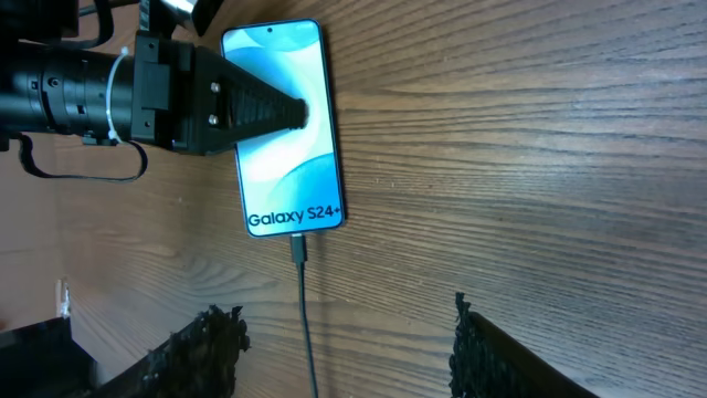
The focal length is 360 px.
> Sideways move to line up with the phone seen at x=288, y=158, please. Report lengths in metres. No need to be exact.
0.05 m to the left
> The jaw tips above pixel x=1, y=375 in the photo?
yes
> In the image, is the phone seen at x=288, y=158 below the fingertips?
no
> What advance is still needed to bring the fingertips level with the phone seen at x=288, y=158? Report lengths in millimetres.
186 mm
